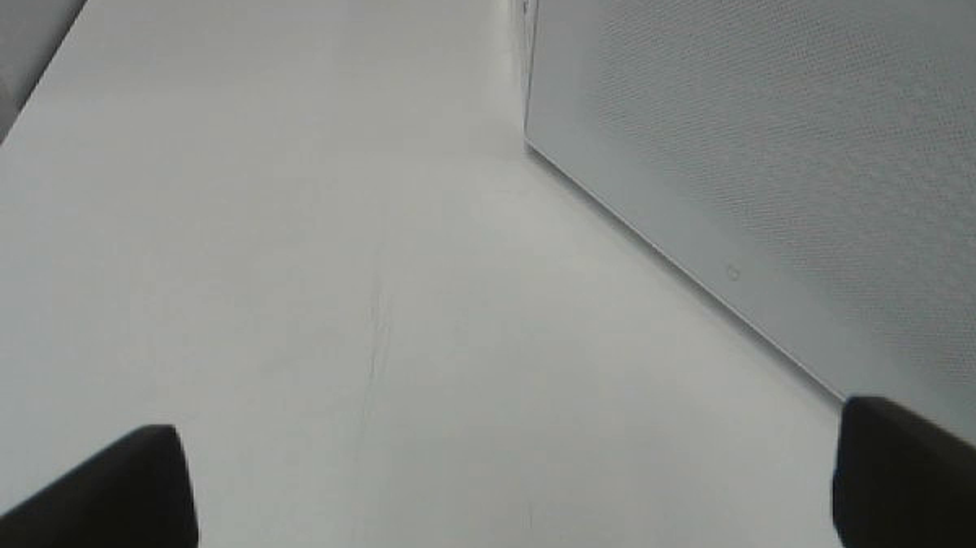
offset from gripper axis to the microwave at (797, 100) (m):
right 0.125, up 0.018
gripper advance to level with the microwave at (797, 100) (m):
0.249
